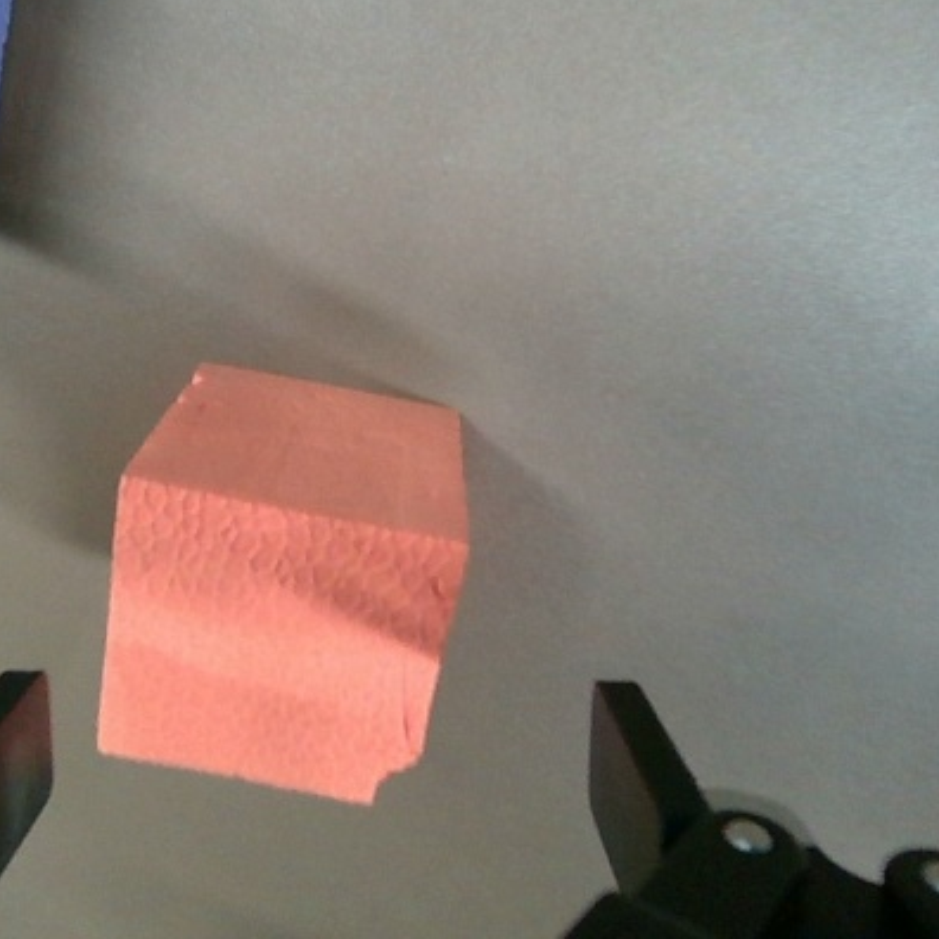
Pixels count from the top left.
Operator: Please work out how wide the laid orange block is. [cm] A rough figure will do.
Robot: That'd be about 6 centimetres.
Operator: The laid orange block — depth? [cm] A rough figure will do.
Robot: Around 15 centimetres.
